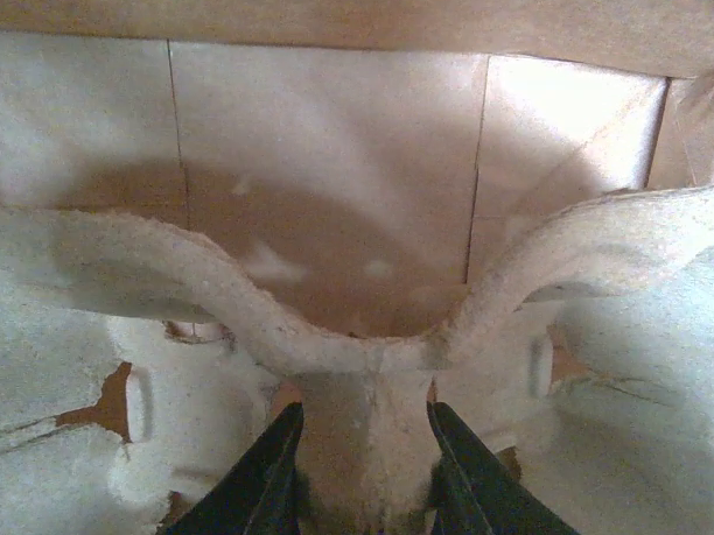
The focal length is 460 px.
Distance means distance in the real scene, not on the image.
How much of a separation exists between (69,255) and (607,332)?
0.409 feet

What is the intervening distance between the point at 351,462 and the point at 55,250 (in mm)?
59

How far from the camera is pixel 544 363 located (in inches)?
4.79

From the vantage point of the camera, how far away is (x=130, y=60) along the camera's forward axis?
0.137m

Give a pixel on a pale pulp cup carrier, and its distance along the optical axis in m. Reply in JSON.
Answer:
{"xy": [116, 261], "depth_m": 0.072}

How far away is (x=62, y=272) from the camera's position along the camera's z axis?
2.97 inches

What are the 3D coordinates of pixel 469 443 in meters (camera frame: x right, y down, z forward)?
(0.018, 0.029, 0.074)

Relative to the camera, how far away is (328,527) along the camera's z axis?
7.1 centimetres

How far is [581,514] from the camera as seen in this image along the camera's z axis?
125mm

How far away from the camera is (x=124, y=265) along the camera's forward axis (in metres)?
0.072

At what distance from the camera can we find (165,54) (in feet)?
0.452

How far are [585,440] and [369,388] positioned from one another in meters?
0.088

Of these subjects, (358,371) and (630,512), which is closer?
(358,371)

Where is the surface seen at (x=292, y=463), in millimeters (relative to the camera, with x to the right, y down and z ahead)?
(-11, 33, 76)

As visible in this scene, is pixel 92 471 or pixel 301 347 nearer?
pixel 301 347

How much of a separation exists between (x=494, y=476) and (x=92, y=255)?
0.228 ft

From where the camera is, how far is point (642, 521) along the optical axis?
12.1cm
